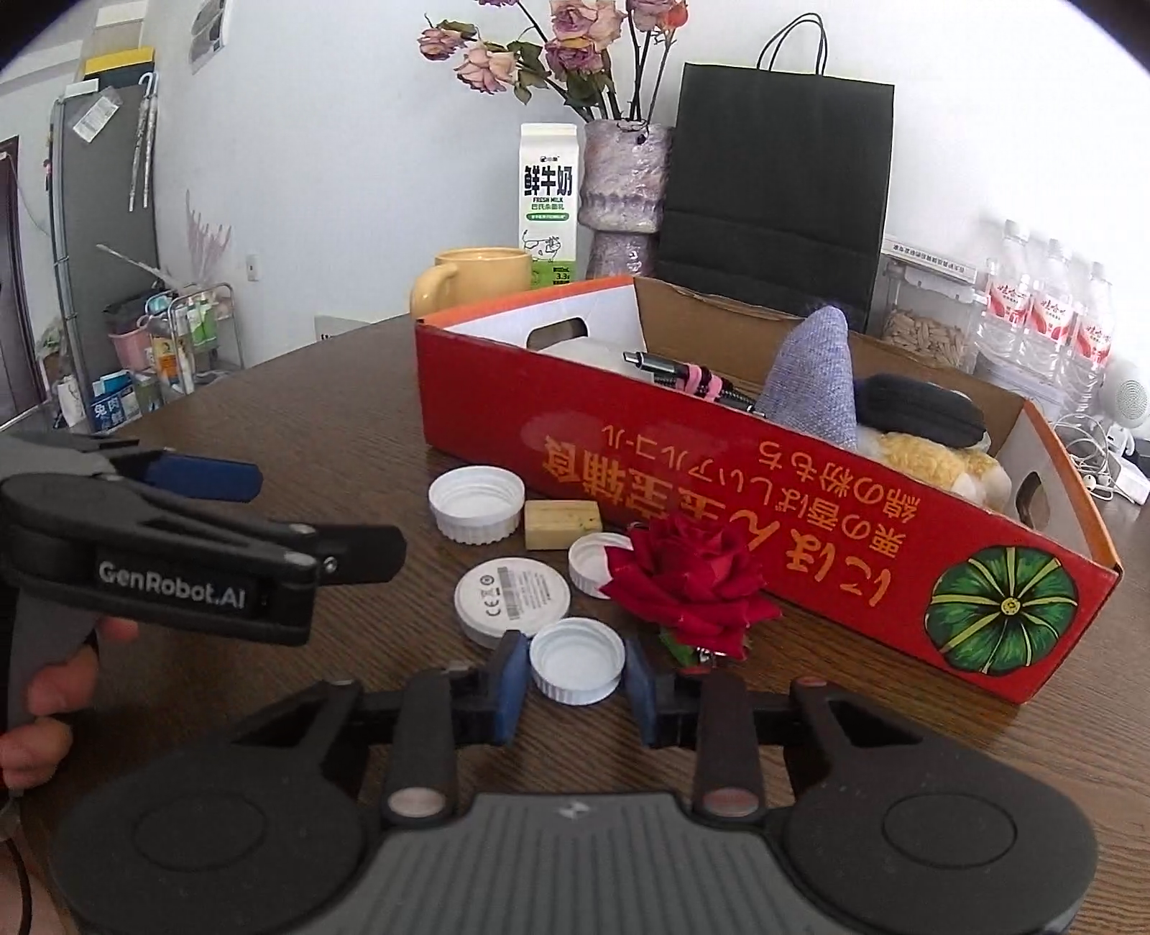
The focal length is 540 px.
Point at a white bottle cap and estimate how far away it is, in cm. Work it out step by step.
Pixel: (501, 595)
Edge pixels: (457, 614), (566, 582)
Span in the image = √((566 − 457)² + (614 − 582)²) = 114 px
Physical span ≈ 4.0 cm
Depth = focal length × physical span ÷ span in the image = 540 × 4.0 ÷ 114 = 18.9 cm
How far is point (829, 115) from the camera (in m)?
0.391
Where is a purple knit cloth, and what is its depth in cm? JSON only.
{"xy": [808, 390], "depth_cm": 21.9}
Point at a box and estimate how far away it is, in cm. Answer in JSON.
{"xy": [884, 553], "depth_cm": 16.2}
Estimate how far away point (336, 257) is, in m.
1.054
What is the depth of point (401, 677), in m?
0.163
